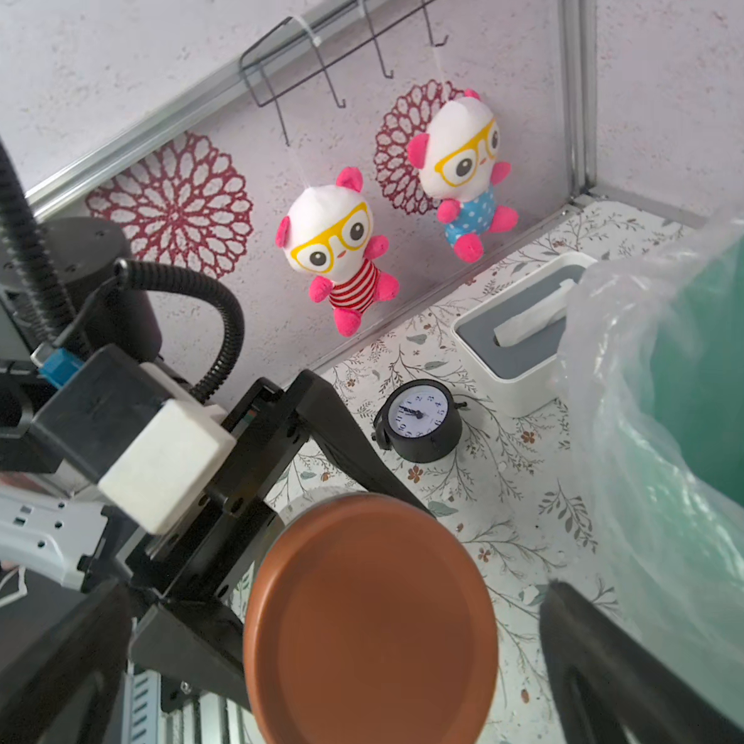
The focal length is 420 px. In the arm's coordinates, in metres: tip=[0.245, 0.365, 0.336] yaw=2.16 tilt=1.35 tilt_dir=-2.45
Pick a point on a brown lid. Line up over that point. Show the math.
Brown lid: at (372, 618)
Where the gripper would land: (418, 688)
Offset right in the picture ~ -0.009 m
Offset up in the picture ~ 0.014 m
Picture right, in the arm's axes = (cos(yaw), sin(yaw)) = (cos(2.16), sin(2.16)) = (-0.556, 0.831)
Picture up, in the arm's axes = (-sin(yaw), cos(yaw)) = (-0.831, -0.556)
Move = offset right * picture right + offset up * picture up = -0.009 * (-0.556, 0.831) + 0.014 * (-0.831, -0.556) = (-0.007, -0.015) m
New position = tip + move = (0.245, 0.365) + (-0.007, -0.015) = (0.238, 0.350) m
Distance to move = sqrt((-0.007)**2 + (-0.015)**2) = 0.017 m
Already lined up (within 0.02 m)? 0.017 < 0.02, so yes
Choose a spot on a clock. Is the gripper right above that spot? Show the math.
Clock: at (418, 422)
Where the gripper would land: (418, 688)
Offset right in the picture ~ -0.023 m
Offset up in the picture ~ 0.292 m
Picture right, in the arm's axes = (cos(yaw), sin(yaw)) = (cos(2.16), sin(2.16)) = (-0.556, 0.831)
Picture up, in the arm's axes = (-sin(yaw), cos(yaw)) = (-0.831, -0.556)
Move = offset right * picture right + offset up * picture up = -0.023 * (-0.556, 0.831) + 0.292 * (-0.831, -0.556) = (-0.230, -0.181) m
New position = tip + move = (0.245, 0.365) + (-0.230, -0.181) = (0.015, 0.184) m
Distance to move = sqrt((-0.230)**2 + (-0.181)**2) = 0.293 m
Lined up (within 0.02 m)? 0.293 >= 0.02, so no
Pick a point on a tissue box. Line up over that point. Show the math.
Tissue box: at (510, 372)
Where the gripper would land: (418, 688)
Offset right in the picture ~ 0.086 m
Offset up in the picture ~ 0.298 m
Picture right, in the arm's axes = (cos(yaw), sin(yaw)) = (cos(2.16), sin(2.16)) = (-0.556, 0.831)
Picture up, in the arm's axes = (-sin(yaw), cos(yaw)) = (-0.831, -0.556)
Move = offset right * picture right + offset up * picture up = 0.086 * (-0.556, 0.831) + 0.298 * (-0.831, -0.556) = (-0.295, -0.094) m
New position = tip + move = (0.245, 0.365) + (-0.295, -0.094) = (-0.050, 0.271) m
Distance to move = sqrt((-0.295)**2 + (-0.094)**2) = 0.310 m
Already lined up (within 0.02 m)? 0.310 >= 0.02, so no
